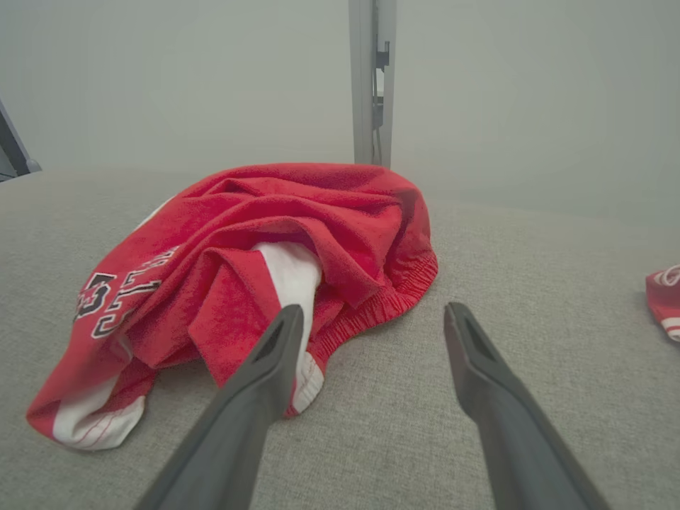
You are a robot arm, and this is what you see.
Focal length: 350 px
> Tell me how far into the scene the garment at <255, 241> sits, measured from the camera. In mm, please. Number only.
169
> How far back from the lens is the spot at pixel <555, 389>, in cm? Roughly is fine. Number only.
18
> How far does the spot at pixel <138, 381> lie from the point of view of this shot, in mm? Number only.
180
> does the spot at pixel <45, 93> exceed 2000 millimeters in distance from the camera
No.
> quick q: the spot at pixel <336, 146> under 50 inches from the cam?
Yes.
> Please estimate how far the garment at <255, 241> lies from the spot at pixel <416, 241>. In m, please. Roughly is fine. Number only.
0.11
